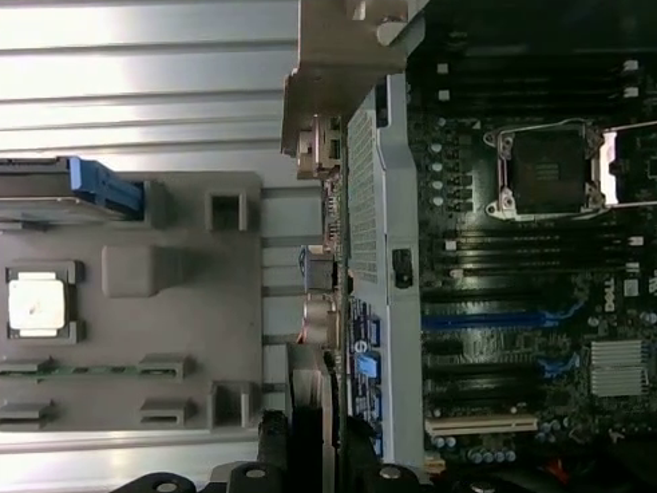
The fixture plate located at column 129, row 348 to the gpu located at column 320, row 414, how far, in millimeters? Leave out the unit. 318
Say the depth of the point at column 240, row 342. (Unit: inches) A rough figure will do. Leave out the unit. 17
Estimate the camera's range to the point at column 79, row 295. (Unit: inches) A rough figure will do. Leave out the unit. 16
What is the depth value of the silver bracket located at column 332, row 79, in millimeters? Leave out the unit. 124
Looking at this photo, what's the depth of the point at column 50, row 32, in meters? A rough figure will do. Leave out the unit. 0.42
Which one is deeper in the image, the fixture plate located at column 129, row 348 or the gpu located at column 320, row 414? fixture plate
